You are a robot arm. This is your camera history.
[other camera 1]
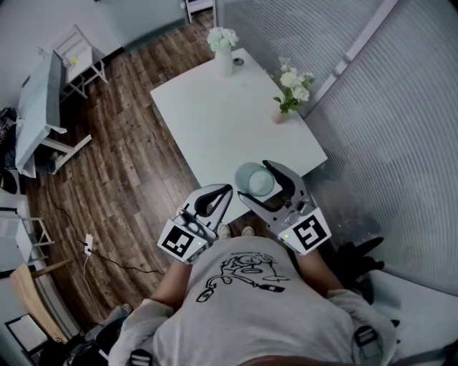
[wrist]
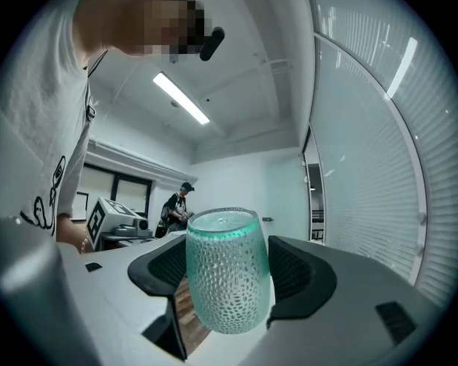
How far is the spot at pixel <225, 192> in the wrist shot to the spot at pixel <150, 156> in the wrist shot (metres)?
Roughly 2.06 m
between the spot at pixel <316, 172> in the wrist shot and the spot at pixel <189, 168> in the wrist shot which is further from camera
The spot at pixel <189, 168> in the wrist shot
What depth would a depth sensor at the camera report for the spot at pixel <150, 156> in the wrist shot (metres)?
Roughly 2.34 m
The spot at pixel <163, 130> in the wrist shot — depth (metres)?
Roughly 2.60 m
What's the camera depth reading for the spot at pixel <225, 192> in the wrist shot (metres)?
Roughly 2.76 m
